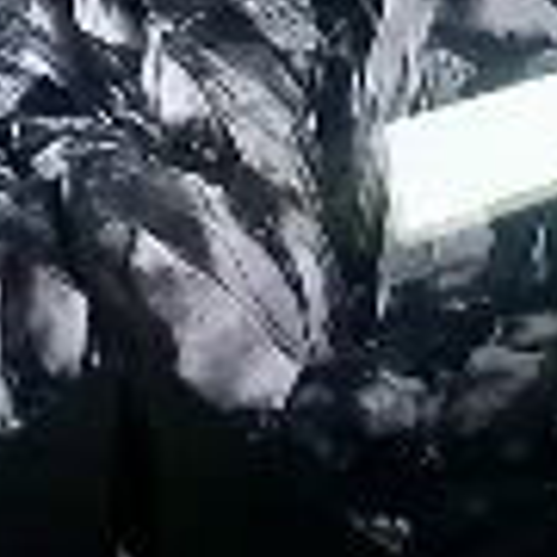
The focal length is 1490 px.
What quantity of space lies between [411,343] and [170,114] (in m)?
0.12

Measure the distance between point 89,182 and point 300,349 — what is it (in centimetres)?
9.4

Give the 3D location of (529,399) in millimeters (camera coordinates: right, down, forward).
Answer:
(89, 43, 549)

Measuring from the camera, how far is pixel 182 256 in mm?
484

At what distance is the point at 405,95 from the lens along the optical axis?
520 mm

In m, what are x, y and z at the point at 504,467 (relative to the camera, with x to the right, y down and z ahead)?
(0.079, 0.066, 0.545)

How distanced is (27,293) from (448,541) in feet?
0.58

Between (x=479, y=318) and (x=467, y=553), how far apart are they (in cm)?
8.2

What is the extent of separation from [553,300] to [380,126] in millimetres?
94

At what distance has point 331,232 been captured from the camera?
20.05 inches

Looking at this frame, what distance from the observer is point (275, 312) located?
501mm

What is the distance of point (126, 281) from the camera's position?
0.47m

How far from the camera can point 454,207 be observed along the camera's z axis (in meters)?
0.53

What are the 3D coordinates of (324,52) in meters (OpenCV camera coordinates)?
(0.016, -0.076, 0.504)

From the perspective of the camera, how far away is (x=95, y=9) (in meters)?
0.46

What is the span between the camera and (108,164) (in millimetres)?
469

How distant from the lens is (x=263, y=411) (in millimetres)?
500

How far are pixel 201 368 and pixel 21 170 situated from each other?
0.09 metres
